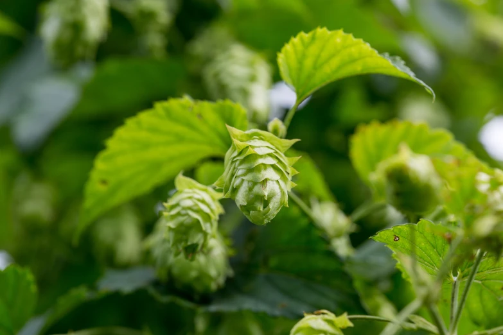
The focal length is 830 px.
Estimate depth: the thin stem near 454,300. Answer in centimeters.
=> approximately 29.7 centimeters
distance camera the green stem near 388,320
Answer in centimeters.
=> approximately 30.1 centimeters
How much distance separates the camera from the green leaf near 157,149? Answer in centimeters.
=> approximately 37.5 centimeters
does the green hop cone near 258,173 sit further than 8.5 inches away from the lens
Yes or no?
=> yes
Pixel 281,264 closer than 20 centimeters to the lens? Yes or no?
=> no
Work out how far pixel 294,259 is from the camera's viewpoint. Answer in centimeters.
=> approximately 38.7 centimeters
